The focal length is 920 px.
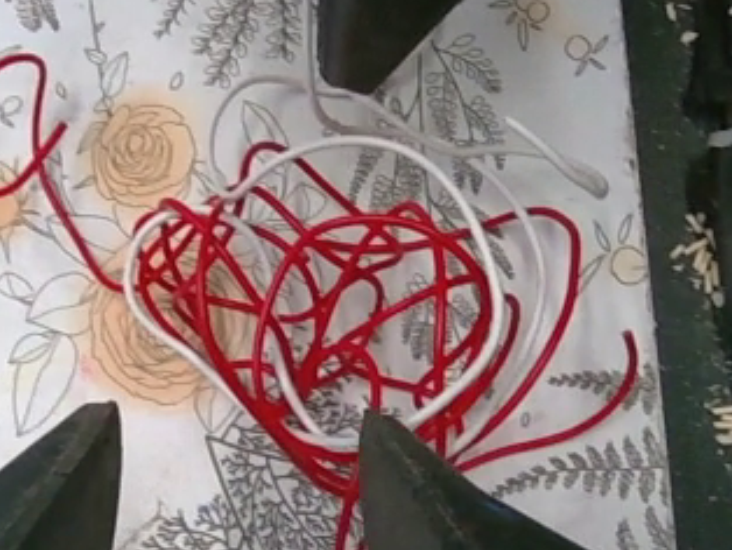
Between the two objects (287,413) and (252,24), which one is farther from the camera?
(252,24)

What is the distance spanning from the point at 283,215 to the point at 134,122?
0.05 meters

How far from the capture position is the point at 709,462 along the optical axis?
0.21 m

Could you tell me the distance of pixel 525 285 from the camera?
20.9 cm

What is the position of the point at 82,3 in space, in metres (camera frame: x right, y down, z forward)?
(-0.072, -0.069, 0.229)

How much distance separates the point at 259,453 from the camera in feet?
0.67

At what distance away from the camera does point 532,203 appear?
0.21m

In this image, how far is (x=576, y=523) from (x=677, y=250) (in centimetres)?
6.6

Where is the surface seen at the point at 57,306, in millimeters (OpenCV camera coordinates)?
(-74, 7, 212)

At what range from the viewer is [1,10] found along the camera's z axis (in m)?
0.23

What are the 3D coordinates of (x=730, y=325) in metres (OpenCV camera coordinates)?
(0.080, 0.011, 0.214)

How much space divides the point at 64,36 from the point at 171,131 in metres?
0.04

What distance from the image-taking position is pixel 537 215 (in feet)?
0.69

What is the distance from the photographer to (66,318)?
0.21 meters

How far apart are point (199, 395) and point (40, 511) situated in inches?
4.48

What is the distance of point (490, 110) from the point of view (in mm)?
217

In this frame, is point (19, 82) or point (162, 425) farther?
point (19, 82)

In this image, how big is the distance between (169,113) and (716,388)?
5.59 inches

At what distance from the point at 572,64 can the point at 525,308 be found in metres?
0.06

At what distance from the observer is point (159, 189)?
21.7 centimetres
